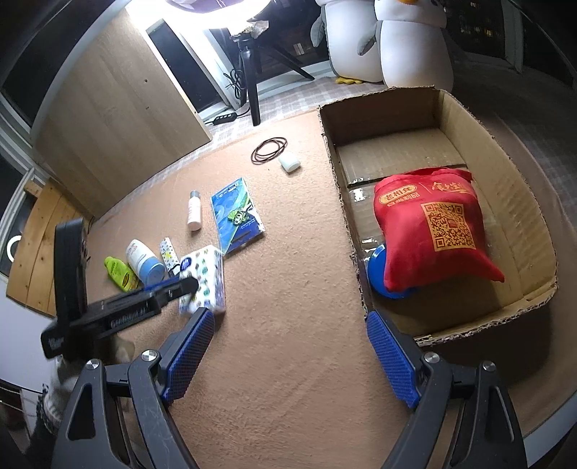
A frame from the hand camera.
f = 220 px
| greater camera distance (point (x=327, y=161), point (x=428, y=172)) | point (x=327, y=161) |
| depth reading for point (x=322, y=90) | 358 mm |
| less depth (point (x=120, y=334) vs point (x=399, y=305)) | point (x=399, y=305) |
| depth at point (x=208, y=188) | 335 mm |
